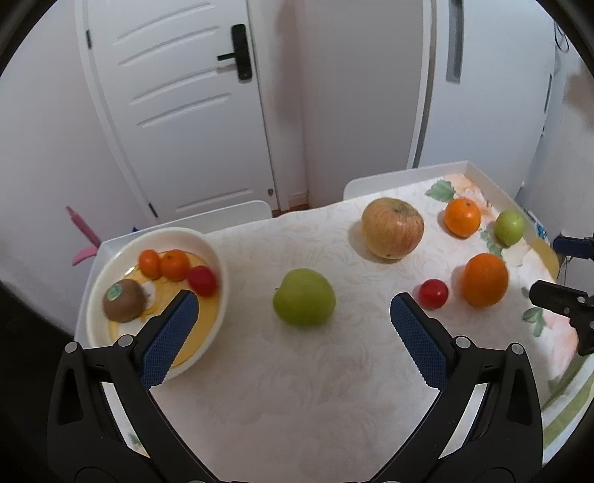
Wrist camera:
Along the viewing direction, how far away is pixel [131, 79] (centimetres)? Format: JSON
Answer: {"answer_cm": 65.6}
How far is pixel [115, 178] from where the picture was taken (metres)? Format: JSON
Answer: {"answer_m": 0.883}
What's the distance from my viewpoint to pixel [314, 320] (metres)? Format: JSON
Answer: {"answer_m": 0.187}
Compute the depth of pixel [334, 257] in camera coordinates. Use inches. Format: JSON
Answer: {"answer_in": 10.3}
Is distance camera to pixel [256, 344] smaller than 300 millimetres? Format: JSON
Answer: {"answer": true}
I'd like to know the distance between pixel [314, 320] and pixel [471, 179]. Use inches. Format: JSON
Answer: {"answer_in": 15.8}
